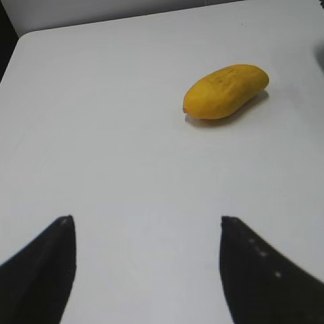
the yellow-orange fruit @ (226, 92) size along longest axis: 115 mm
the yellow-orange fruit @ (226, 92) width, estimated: 60 mm
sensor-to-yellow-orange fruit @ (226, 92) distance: 414 mm
